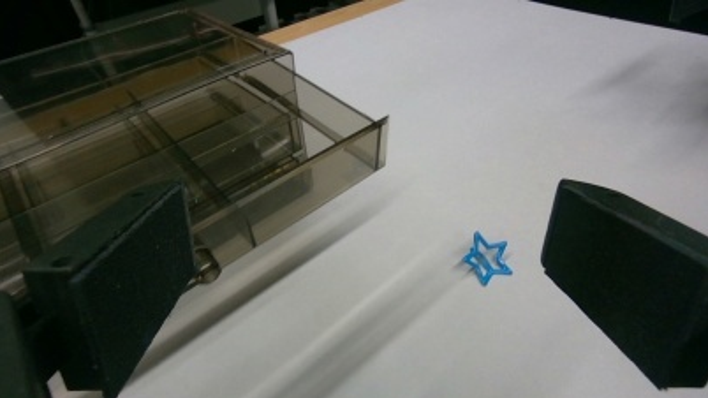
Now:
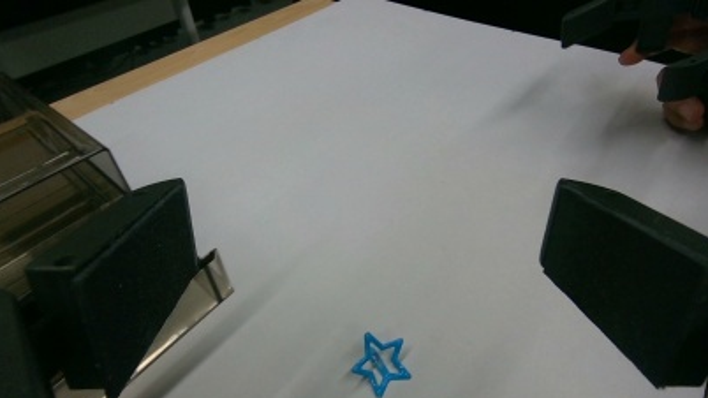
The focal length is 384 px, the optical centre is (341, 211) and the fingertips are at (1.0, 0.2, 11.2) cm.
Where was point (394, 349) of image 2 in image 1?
[498, 249]
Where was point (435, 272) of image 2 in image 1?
[533, 200]
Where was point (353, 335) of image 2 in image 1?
[460, 239]
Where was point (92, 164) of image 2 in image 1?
[278, 63]
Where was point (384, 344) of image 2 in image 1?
[490, 244]
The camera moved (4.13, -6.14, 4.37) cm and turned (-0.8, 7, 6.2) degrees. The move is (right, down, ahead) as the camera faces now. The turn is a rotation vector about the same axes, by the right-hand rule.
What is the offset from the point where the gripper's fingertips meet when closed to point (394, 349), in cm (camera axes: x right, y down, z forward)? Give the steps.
In image 1: (498, 249)
Lens distortion: small
Without the rotation = (498, 249) rotated by (0.8, -7, -6.2) degrees = (448, 228)
Shift in y = 228 − 349 = -121 px
Pixels from centre = 228 − 211 = 17 px
Depth = (focal length × move down − pixels from centre × move ahead) ÷ shift = (384 × (-6.14) − 17 × 4.37) ÷ (-121) = (-2357.76 − 74.29) ÷ (-121) = -2432.05 ÷ (-121) = 20.1 cm
Right of the camera = (x − centre x) × depth ÷ focal length = (394 − 341) × 20.1 ÷ 384 = 2.8 cm
Down from the camera = (y − centre y) × depth ÷ focal length = (349 − 211) × 20.1 ÷ 384 = 7.2 cm
From the fingertips = (right, down, depth) − fingertips = (2.8, 7.2, 20.1) − (1.0, 0.2, 11.2) = (1.8, 7.0, 8.9) cm
Between the fingers? no
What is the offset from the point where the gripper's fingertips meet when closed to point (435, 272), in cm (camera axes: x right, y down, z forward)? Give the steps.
In image 1: (533, 200)
Lens distortion: small
Without the rotation = (533, 200) rotated by (0.8, -7, -6.2) degrees = (475, 178)
Shift in y = 178 − 272 = -94 px
Pixels from centre = 178 − 211 = -33 px
Depth = (focal length × move down − pixels from centre × move ahead) ÷ shift = (384 × (-6.14) − (-33) × 4.37) ÷ (-94) = (-2357.76 − (-144.21)) ÷ (-94) = -2213.55 ÷ (-94) = 23.5 cm
Right of the camera = (x − centre x) × depth ÷ focal length = (435 − 341) × 23.5 ÷ 384 = 5.8 cm
Down from the camera = (y − centre y) × depth ÷ focal length = (272 − 211) × 23.5 ÷ 384 = 3.7 cm
From the fingertips = (right, down, depth) − fingertips = (5.8, 3.7, 23.5) − (1.0, 0.2, 11.2) = (4.8, 3.5, 12.3) cm
Between the fingers? no
